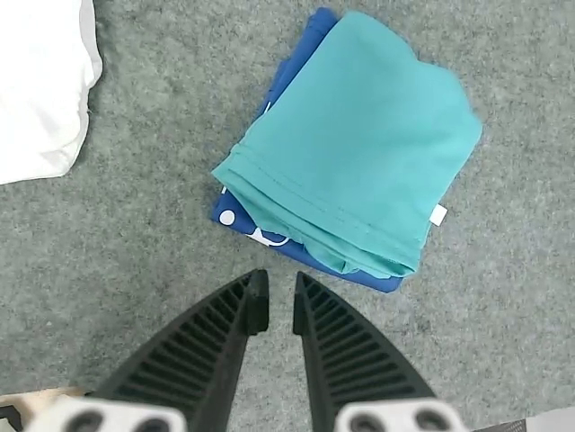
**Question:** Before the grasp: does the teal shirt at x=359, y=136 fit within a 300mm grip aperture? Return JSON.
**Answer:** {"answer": true}

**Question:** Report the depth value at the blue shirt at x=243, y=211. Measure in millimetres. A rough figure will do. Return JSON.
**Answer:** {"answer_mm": 274}

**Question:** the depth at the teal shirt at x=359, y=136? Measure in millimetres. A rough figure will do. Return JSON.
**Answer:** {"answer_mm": 278}

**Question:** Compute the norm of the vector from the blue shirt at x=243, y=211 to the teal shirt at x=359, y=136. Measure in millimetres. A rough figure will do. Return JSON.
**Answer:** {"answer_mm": 94}

